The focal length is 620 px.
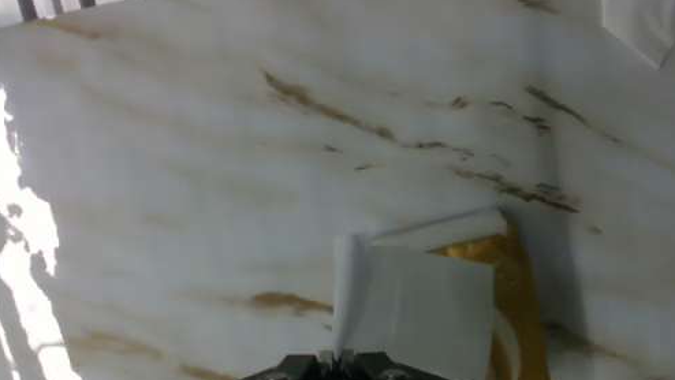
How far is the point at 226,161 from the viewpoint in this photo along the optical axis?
41.0 cm

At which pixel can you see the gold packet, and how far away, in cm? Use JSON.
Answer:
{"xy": [506, 291], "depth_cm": 36.4}

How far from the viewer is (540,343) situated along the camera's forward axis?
0.384m

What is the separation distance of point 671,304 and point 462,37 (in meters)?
0.231

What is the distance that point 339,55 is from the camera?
0.393m

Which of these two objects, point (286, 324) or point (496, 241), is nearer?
point (496, 241)

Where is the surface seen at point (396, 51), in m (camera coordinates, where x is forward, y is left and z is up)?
(0.391, -0.038, 0.088)

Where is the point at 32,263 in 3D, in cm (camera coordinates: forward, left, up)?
(42.9, 20.9, -5.0)

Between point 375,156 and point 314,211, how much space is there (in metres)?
0.055

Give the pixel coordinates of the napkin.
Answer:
(411,309)

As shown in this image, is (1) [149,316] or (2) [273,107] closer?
(2) [273,107]

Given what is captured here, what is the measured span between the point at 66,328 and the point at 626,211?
392 mm

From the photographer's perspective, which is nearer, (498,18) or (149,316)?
(498,18)

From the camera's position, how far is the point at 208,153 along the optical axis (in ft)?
1.342

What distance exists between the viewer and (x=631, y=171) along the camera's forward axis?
402 mm

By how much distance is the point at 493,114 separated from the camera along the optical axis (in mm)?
397

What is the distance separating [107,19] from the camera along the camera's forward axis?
0.394 m

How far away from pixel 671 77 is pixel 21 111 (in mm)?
418

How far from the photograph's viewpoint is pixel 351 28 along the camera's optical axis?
1.277 ft
